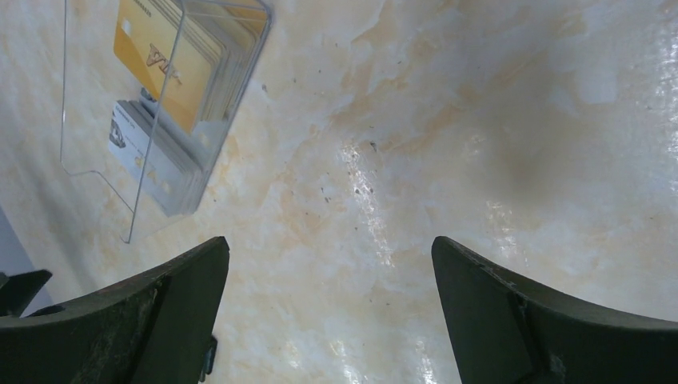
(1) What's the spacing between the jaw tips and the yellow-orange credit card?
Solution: 0.184 metres
